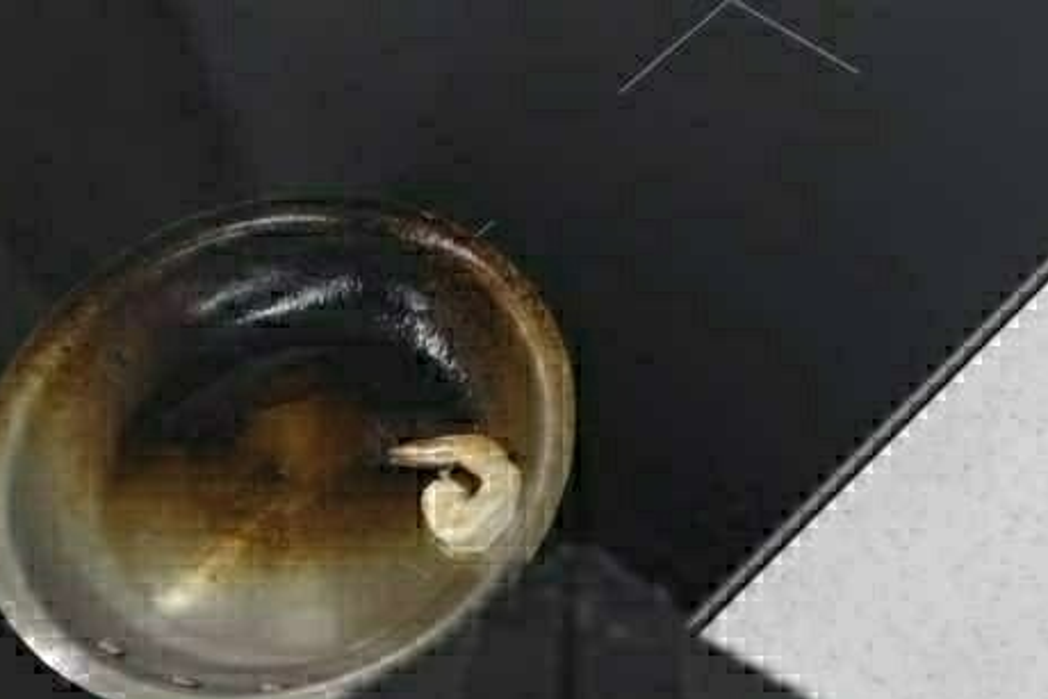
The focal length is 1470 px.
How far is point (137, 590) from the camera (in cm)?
49.3
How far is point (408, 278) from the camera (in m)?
0.526
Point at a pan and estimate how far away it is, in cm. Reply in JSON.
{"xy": [272, 454], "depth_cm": 52.3}
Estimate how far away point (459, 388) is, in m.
0.530
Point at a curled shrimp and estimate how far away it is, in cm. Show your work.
Location: (468, 522)
Opposite edges: (422, 508), (510, 459)
Size in pixels = sqrt((510 - 422)^2 + (508 - 459)^2) = 101 px
Real size: about 3.5 cm
Depth = focal length * real size / size in pixels = 1470 * 3.5 / 101 = 50.9 cm
